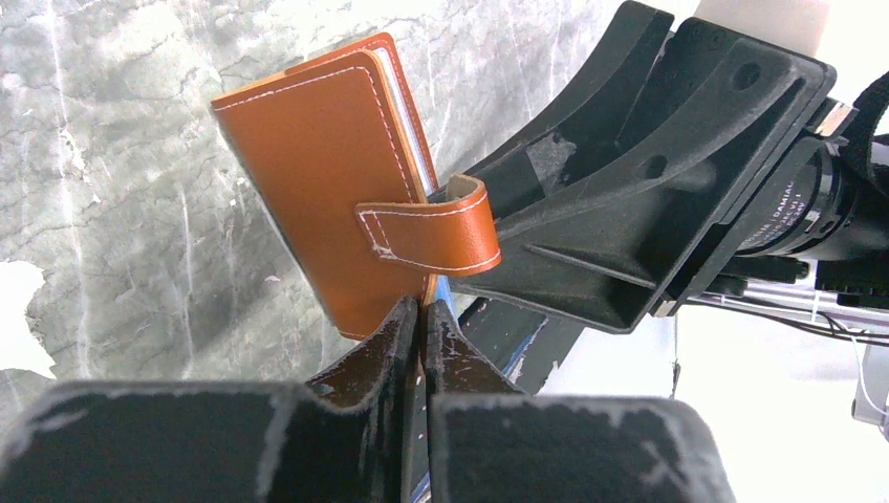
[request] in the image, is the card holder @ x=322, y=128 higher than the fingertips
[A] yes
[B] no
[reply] A
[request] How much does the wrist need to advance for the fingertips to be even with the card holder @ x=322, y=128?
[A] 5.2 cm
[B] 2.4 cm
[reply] B
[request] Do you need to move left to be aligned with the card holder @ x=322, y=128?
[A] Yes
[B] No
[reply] A
